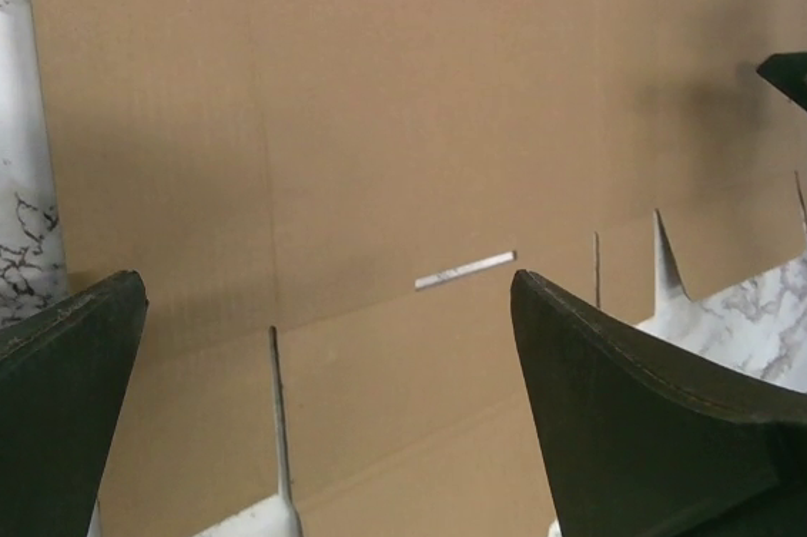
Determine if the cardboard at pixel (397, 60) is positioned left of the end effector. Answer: No
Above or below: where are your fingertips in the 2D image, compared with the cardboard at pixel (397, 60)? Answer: Below
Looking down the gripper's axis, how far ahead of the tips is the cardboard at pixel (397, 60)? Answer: 9.8cm
